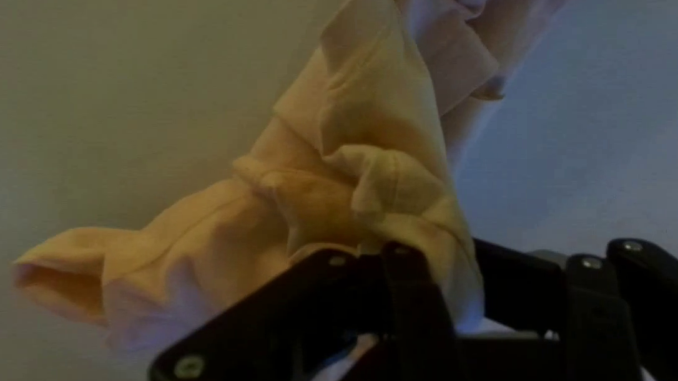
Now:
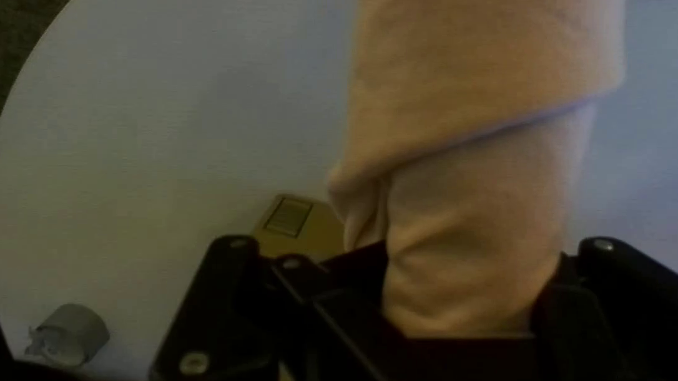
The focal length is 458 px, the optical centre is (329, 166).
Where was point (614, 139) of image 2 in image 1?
out of view
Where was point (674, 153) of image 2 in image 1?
out of view
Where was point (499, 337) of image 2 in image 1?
on the gripper
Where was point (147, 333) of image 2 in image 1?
out of view
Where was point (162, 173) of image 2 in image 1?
out of view
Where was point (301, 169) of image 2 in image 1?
hidden
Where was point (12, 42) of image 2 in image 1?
out of view
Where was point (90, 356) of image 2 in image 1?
out of view
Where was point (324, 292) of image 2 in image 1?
on the gripper
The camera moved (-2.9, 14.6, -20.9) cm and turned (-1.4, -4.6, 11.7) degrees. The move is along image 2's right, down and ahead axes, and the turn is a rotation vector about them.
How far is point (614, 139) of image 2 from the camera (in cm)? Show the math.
Match in image 1: out of view, so can't triangulate
Estimated depth ≈ 45.8 cm
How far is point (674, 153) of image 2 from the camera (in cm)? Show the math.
Match in image 1: out of view, so can't triangulate
Estimated depth ≈ 45.1 cm
